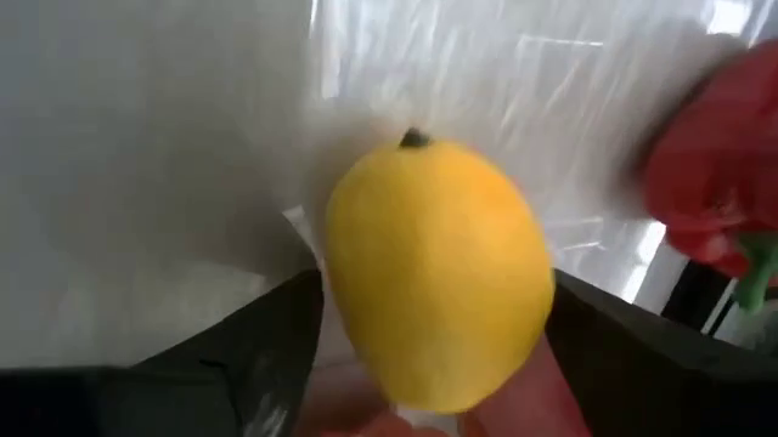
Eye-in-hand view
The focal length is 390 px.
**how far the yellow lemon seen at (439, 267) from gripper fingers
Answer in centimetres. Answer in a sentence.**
Measured at the fingertips, my distance to the yellow lemon seen at (439, 267) is 3.8 centimetres.

